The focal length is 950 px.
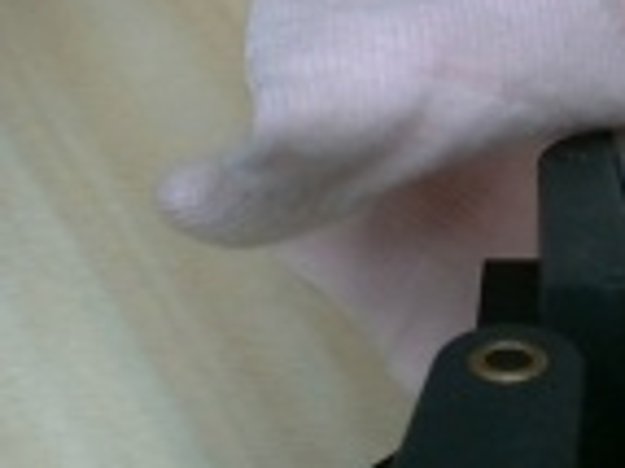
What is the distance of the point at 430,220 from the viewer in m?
0.11

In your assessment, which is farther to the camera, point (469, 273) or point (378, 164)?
point (469, 273)

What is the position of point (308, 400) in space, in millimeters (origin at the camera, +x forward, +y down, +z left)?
(126, 21, 0)

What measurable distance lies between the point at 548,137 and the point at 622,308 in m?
0.03

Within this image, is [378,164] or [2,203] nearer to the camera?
[378,164]

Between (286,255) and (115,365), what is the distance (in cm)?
2.5

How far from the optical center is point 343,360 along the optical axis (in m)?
0.12

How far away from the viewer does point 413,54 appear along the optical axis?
8.4 cm

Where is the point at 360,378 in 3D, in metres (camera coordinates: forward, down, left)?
(0.124, 0.018, -0.007)

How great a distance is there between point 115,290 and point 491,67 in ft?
0.23

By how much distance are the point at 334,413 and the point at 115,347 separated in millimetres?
30

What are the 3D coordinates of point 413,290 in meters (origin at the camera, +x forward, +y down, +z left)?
(0.114, 0.007, -0.012)

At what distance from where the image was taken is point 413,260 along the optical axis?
114 mm

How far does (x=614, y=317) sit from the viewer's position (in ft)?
0.22

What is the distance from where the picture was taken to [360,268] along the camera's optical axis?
121mm

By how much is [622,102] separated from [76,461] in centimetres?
8.1

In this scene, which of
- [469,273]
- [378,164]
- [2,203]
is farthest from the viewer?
[2,203]

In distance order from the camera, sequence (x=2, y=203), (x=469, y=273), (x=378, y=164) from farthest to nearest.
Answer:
(x=2, y=203)
(x=469, y=273)
(x=378, y=164)

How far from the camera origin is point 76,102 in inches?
5.91

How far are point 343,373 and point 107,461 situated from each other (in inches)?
1.19

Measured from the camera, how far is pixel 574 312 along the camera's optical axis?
0.07 meters

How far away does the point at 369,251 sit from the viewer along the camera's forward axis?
0.12 metres
